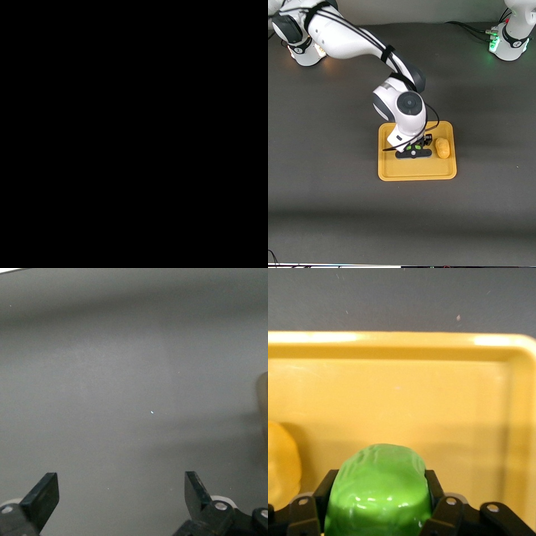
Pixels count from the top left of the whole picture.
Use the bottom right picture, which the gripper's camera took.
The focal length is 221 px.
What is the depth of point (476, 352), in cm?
22.8
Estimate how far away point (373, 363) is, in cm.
24.5
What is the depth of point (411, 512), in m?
0.120
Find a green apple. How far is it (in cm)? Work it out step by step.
Location: (379, 493)
Endpoints: (330, 492), (430, 492)
Size in the image = 430 - 330 = 100 px
Physical size ≈ 5.8 cm
Depth = focal length * physical size / size in the image = 221 * 5.8 / 100 = 12.8 cm
